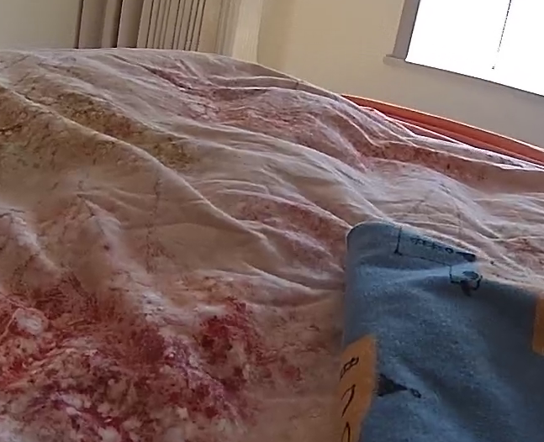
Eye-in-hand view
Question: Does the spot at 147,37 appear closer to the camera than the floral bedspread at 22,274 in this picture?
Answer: No

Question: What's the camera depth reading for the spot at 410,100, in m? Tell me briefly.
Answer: Around 2.67 m.

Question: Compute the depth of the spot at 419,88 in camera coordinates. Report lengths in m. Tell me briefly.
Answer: Maybe 2.64 m.

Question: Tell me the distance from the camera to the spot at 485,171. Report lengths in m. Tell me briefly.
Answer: 0.56 m from the camera.

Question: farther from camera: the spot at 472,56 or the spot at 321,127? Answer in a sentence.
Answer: The spot at 472,56 sits farther back.

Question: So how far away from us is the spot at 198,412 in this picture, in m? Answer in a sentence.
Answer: The spot at 198,412 sits about 0.20 m away.

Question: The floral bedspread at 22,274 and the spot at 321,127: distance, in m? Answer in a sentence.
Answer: The distance is about 0.32 m.

